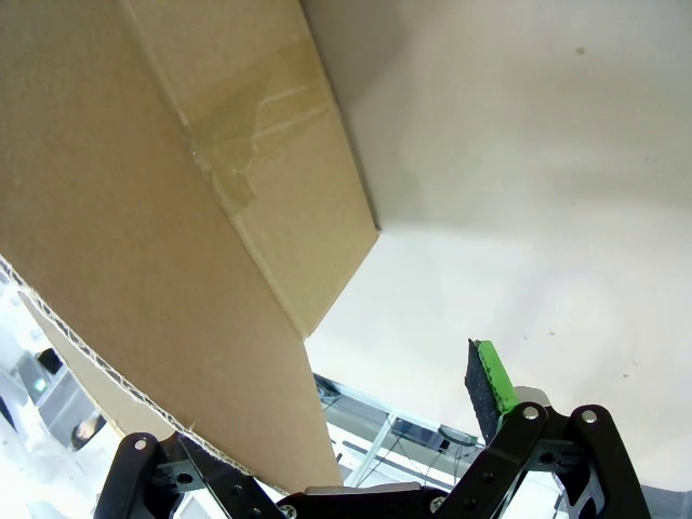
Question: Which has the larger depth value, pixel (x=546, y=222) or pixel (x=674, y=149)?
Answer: pixel (x=546, y=222)

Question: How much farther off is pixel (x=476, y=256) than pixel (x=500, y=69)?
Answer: 10.2 cm

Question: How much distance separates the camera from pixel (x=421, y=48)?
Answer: 17.5 cm

